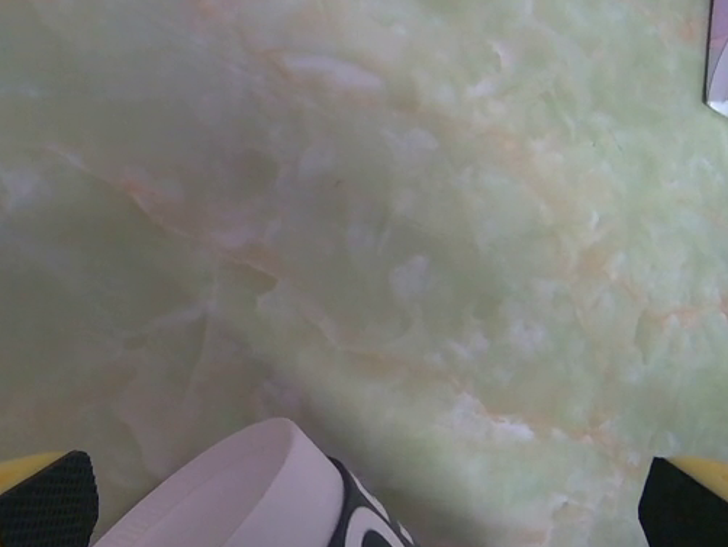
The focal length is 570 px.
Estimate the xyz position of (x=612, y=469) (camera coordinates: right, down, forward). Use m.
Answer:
(0.091, 0.072, 0.209)

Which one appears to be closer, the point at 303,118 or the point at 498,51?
the point at 303,118

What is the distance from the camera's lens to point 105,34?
132mm

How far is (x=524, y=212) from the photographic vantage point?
193 mm

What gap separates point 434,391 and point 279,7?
11.7 cm

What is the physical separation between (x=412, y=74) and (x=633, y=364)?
0.448 ft

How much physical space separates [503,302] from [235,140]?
3.90 inches

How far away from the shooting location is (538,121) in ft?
0.651

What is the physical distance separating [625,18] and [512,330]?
0.137 m

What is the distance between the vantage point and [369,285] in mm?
163

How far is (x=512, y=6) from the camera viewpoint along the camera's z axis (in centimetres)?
19.5

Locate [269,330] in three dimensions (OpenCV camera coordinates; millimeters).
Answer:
(-25, 15, 148)

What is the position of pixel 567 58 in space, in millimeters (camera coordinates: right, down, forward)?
(74, -78, 207)

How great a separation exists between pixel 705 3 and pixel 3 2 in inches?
10.69

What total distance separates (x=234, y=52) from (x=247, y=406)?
0.091m

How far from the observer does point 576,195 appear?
0.206 m

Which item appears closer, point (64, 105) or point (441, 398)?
point (64, 105)

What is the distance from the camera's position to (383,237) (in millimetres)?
166

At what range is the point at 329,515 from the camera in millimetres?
99

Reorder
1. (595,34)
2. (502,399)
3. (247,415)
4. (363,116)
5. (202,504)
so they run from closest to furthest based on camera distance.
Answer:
(202,504) → (247,415) → (363,116) → (502,399) → (595,34)

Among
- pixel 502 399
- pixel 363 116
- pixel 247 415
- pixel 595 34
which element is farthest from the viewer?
pixel 595 34

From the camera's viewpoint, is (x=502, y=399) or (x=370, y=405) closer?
(x=370, y=405)

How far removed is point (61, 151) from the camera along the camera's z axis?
12.6 cm
